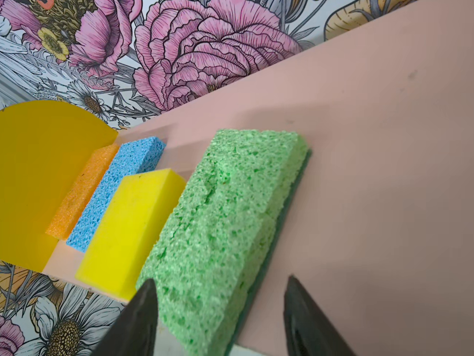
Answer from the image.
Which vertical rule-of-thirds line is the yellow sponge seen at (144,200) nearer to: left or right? Left.
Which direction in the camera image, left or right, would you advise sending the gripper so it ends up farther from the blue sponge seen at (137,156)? Right.
